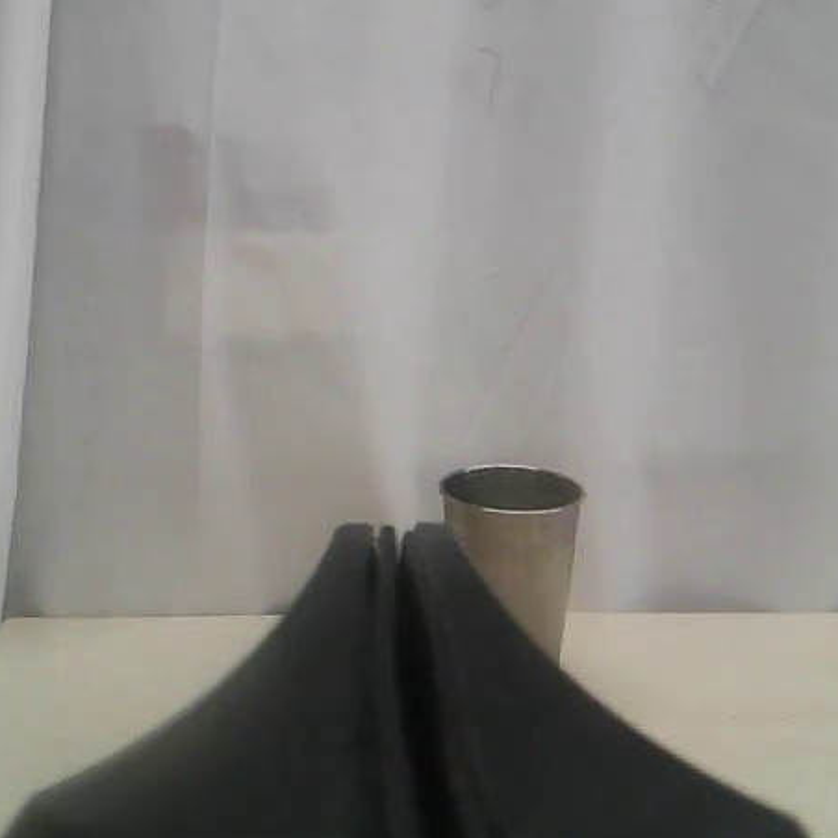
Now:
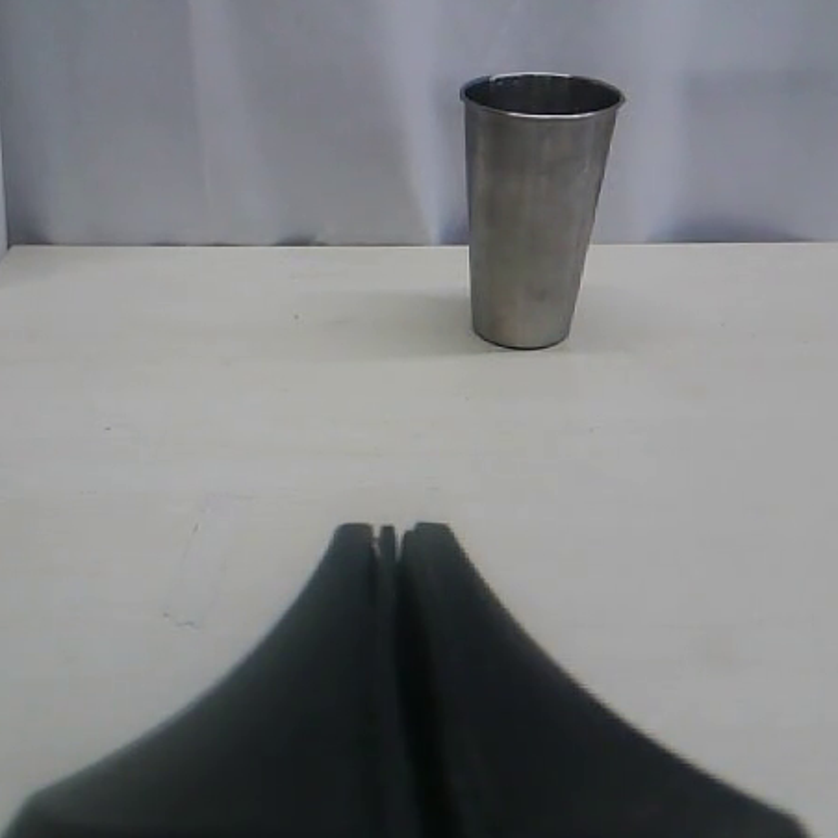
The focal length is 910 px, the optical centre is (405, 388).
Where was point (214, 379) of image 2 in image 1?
hidden
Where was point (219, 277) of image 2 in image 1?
[207, 650]
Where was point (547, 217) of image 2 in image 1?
[523, 601]
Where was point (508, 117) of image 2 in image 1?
[482, 512]
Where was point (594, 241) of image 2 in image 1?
[571, 612]
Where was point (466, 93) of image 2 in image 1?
[444, 486]
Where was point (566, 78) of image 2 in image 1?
[533, 471]
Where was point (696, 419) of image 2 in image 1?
hidden
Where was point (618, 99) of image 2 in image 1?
[579, 494]
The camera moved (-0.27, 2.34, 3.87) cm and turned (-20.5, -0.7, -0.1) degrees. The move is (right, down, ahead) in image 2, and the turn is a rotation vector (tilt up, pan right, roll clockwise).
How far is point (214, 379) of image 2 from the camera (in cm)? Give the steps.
Match in image 1: hidden, so can't triangulate
Depth by eye ≈ 52.0 cm
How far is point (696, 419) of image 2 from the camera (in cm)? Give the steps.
Match in image 1: hidden, so can't triangulate
Depth by eye ≈ 48.7 cm
